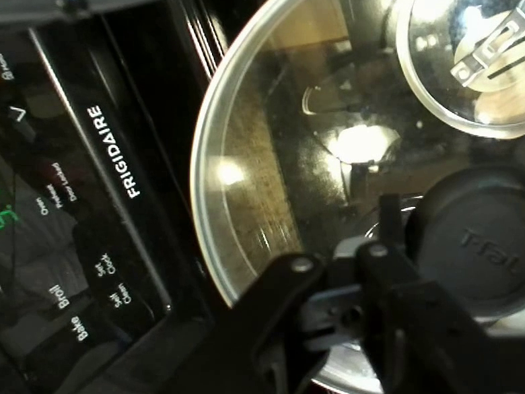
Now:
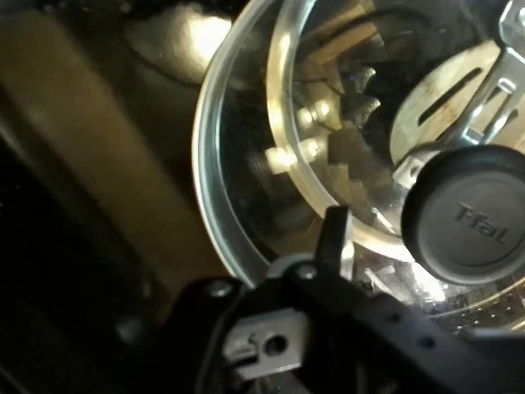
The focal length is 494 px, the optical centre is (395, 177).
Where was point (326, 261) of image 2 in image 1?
on the gripper
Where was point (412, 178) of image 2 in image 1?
[461, 73]
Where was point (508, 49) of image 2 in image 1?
[519, 8]
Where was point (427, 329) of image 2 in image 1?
on the gripper
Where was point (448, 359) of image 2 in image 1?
on the gripper
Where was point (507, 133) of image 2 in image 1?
out of view
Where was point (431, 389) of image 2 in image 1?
on the gripper
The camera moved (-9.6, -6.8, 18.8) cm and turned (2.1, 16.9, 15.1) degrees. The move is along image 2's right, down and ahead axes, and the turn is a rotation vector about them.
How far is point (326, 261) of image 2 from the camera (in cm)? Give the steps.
In image 1: it moves with the camera, so can't triangulate
Depth ≈ 12.4 cm
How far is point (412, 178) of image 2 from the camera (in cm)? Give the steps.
In image 1: (461, 73)
Lens distortion: small
With the camera's turn undone = (461, 73) rotated by (-2.1, -16.9, -15.1) degrees = (289, 96)
Parallax in x = 289 - 412 = -123 px
Pixels from centre = 289 - 395 = -106 px
Depth = (focal length * move right - pixels from centre * move ahead) / parallax = (494 * (-9.6) - (-106) * 18.8) / (-123) = (-4742.4 - (-1992.8)) / (-123) = -2749.6 / (-123) = 22.4 cm
